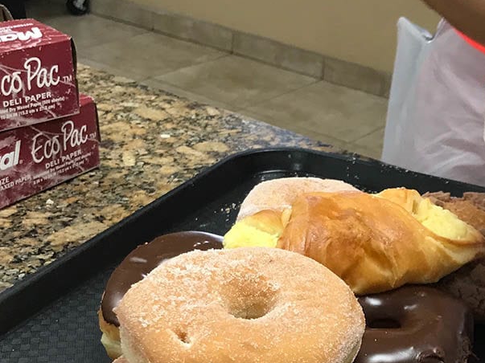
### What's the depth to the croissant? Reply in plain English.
Looking through the camera, the croissant is about 60.4 cm away.

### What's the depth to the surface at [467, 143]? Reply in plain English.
Looking through the camera, the surface at [467, 143] is about 83.2 cm away.

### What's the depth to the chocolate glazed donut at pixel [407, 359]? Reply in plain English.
Looking through the camera, the chocolate glazed donut at pixel [407, 359] is about 56.6 cm away.

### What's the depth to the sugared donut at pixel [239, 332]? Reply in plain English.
Looking through the camera, the sugared donut at pixel [239, 332] is about 51.3 cm away.

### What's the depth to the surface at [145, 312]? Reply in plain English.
Looking through the camera, the surface at [145, 312] is about 52.1 cm away.

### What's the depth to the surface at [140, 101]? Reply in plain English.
Looking through the camera, the surface at [140, 101] is about 87.7 cm away.

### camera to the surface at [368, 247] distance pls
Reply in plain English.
The depth at the surface at [368, 247] is 60.0 cm.

